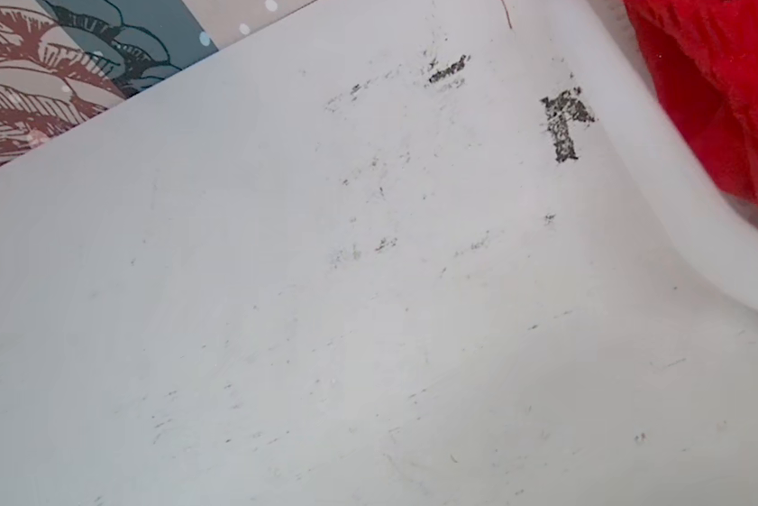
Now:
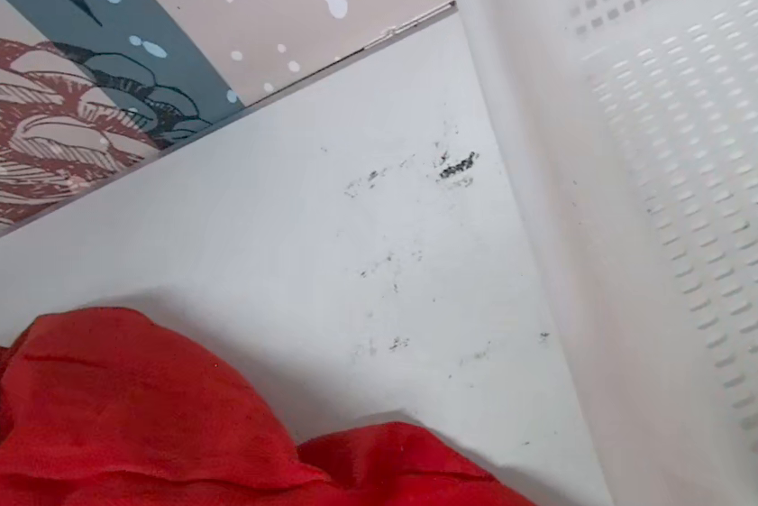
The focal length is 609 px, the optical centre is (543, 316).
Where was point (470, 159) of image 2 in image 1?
[460, 61]
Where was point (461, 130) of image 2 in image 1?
[451, 36]
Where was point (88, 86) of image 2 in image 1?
[49, 24]
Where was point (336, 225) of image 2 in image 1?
[316, 139]
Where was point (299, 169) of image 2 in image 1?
[276, 92]
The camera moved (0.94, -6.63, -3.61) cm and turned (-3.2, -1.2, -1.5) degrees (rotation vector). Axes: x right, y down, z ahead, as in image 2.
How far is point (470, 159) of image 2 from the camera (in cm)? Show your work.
In image 1: (460, 61)
Lens distortion: small, but non-square pixels can throw off triangulation
Depth by eye ≈ 38.0 cm
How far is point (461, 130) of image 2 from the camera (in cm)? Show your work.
In image 1: (451, 36)
Lens distortion: small, but non-square pixels can throw off triangulation
Depth by eye ≈ 39.4 cm
